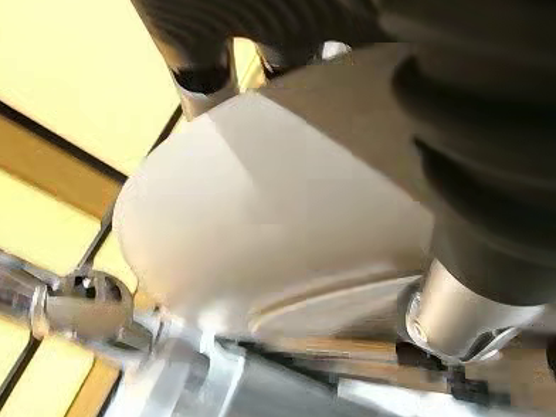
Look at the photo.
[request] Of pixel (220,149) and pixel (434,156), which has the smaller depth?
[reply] pixel (434,156)
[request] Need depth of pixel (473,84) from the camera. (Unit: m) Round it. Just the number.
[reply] 0.05
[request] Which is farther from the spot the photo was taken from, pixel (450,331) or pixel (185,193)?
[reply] pixel (185,193)
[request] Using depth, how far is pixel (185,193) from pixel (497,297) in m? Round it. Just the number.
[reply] 0.08
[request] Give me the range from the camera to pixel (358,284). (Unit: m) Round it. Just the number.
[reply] 0.11
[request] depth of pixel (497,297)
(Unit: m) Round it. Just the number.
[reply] 0.08
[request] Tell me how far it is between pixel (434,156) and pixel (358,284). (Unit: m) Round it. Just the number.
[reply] 0.05
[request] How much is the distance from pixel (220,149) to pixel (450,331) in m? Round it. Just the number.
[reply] 0.07
